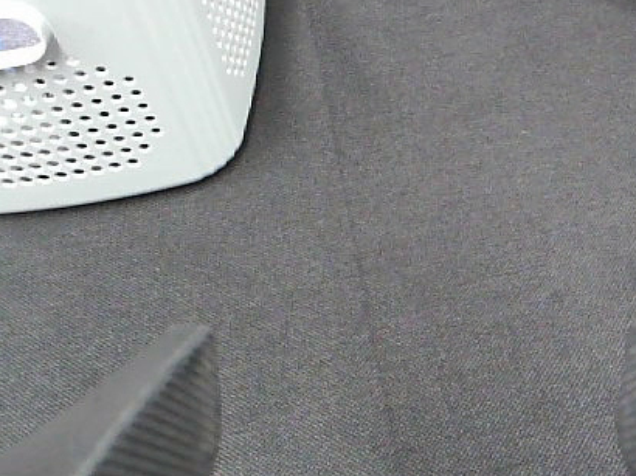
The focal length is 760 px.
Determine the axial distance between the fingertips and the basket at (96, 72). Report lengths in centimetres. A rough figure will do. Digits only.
27

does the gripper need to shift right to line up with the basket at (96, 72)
no

